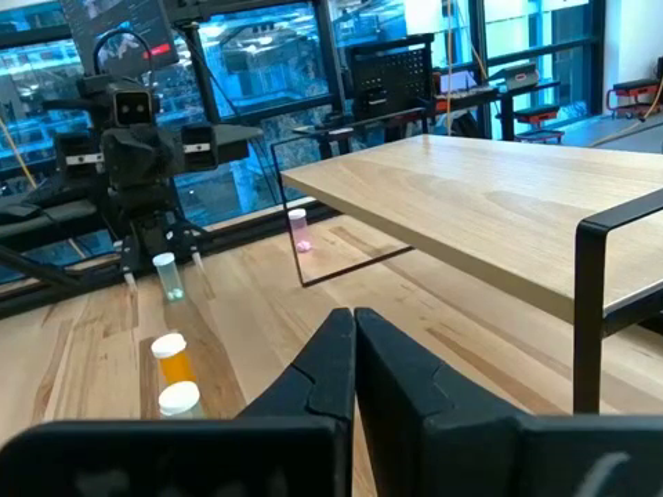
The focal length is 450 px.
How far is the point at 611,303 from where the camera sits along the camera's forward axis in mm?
172

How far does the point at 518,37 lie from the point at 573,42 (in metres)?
0.565

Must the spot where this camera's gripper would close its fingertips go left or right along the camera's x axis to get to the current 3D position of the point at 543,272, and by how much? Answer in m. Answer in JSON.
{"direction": "right", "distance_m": 0.084}

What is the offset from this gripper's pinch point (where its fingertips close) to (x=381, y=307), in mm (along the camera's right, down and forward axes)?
(47, 44, 369)

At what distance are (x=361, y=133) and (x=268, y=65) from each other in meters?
1.269

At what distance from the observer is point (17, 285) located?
70.4 cm

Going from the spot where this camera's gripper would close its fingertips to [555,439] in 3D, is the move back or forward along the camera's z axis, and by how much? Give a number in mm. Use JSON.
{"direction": "back", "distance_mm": 74}

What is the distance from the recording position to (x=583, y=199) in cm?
26.1

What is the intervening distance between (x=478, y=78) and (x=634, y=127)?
4.946 feet

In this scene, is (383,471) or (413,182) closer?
(383,471)

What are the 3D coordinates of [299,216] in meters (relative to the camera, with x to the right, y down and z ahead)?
(-0.048, -0.048, 0.659)

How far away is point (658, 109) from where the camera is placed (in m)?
4.121

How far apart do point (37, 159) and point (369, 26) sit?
99.62 inches

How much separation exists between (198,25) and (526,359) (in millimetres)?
1400

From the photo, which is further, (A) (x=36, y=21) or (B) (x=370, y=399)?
(A) (x=36, y=21)

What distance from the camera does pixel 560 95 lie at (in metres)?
4.049

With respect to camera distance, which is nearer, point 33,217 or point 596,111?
point 33,217

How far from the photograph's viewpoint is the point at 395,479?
2.78 inches

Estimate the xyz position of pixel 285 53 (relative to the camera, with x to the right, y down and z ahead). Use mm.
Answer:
(-350, -1466, 3336)

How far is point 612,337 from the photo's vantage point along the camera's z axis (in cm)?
37.0

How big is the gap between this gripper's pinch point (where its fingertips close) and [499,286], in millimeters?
118

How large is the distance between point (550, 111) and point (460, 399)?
161.14 inches

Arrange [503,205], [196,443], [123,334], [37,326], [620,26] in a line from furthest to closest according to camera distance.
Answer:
[620,26], [37,326], [123,334], [503,205], [196,443]

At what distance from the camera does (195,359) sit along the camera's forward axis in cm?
44.7

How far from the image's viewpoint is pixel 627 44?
13.044ft

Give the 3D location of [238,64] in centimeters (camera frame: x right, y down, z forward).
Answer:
(-69.1, -136.1, 327.0)

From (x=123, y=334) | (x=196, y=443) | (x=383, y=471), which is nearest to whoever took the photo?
(x=196, y=443)
